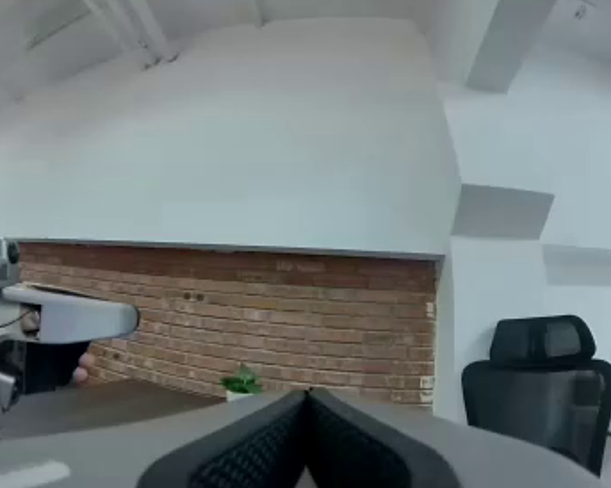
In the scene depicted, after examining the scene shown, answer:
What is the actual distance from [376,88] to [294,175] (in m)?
0.664

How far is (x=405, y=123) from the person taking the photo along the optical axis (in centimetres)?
116.4

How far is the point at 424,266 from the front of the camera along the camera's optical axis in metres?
1.093

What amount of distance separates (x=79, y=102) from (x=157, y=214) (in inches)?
62.71

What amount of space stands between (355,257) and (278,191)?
1.431 feet

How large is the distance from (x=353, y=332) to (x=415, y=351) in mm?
270

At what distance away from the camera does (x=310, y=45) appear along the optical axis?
56.74 inches

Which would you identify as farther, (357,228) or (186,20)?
(186,20)

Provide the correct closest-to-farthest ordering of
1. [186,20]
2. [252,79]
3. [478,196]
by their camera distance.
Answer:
1. [478,196]
2. [252,79]
3. [186,20]

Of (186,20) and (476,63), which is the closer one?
(476,63)

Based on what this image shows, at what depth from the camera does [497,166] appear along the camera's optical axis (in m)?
0.822

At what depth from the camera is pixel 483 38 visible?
2.451 ft

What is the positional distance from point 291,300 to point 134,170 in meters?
1.101

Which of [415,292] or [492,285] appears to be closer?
[492,285]

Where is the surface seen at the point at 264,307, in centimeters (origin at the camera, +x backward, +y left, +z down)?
(-113.1, 17.8, 27.4)

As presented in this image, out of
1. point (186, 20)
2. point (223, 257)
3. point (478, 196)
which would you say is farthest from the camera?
point (186, 20)

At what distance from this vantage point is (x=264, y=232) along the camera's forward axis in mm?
1086

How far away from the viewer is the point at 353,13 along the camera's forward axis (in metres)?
1.500

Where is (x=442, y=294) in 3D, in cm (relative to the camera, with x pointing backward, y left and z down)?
(-97.4, -54.1, 19.7)

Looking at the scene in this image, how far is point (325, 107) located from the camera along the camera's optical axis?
125.2 cm

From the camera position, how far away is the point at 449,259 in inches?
36.58

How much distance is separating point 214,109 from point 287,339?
1.245m

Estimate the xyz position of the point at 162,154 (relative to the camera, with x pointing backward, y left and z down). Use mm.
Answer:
(-1303, 759, -485)
